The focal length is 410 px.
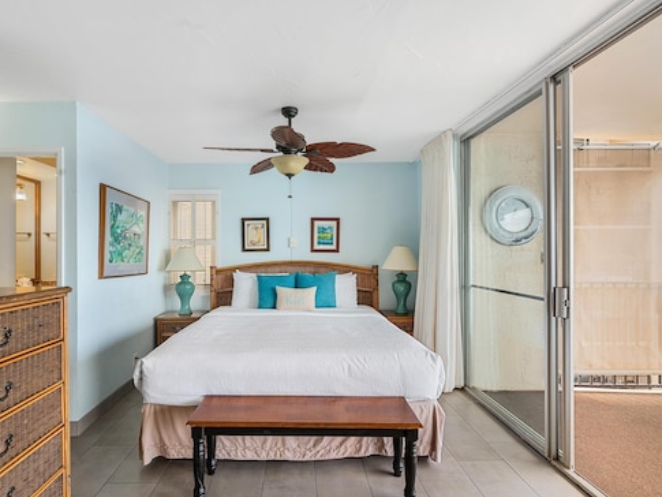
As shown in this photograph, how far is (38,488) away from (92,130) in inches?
106

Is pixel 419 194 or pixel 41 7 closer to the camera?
pixel 41 7

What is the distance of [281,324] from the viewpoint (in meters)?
3.61

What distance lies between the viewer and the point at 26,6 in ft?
5.92

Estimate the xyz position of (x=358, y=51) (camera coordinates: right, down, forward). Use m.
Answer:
(0.15, -1.13, 2.38)

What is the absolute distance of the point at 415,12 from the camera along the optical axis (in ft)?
6.68

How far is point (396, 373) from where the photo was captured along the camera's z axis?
2.62m

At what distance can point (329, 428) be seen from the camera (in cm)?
215

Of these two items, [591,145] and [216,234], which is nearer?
[591,145]

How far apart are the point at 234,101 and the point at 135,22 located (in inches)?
44.4

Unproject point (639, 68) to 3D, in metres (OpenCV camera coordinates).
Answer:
(1.89, -1.11, 2.72)

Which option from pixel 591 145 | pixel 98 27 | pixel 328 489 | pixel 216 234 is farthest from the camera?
pixel 216 234

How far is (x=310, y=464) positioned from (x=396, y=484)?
1.79 ft

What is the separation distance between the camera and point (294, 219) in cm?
520

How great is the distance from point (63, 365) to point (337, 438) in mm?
1656

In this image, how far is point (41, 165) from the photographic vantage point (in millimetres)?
4574

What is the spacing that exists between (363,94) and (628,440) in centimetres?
307

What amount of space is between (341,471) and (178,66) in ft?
8.93

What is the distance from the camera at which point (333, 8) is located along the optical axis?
1.96 meters

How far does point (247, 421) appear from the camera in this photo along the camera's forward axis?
2143 millimetres

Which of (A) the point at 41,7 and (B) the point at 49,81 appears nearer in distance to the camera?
(A) the point at 41,7

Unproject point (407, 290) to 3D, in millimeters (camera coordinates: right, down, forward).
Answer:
(872, 487, 4881)

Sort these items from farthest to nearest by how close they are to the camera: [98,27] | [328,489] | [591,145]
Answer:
1. [591,145]
2. [328,489]
3. [98,27]
